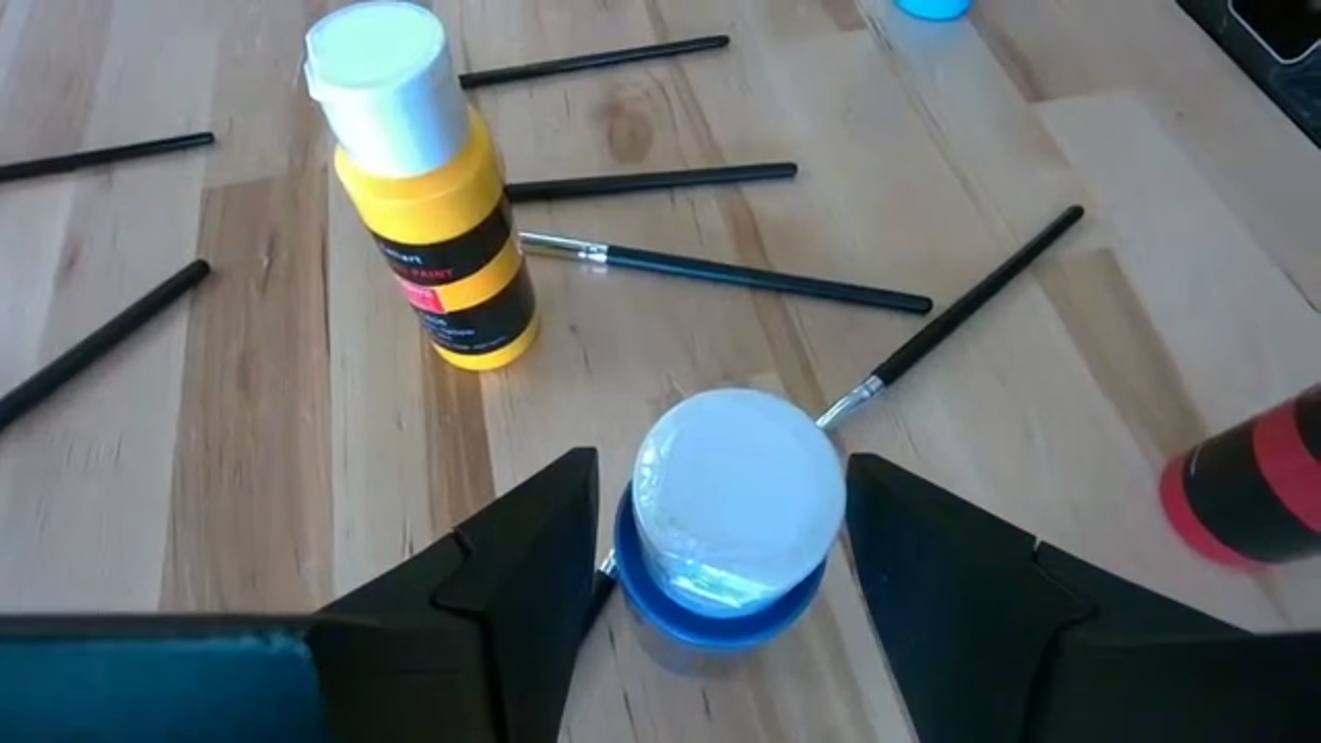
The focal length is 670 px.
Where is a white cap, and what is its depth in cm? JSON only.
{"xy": [733, 506], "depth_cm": 8.1}
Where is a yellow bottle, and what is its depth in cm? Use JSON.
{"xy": [424, 207], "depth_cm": 13.9}
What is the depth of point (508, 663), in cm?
6.4
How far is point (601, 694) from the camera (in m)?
0.16
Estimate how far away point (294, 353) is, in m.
0.20
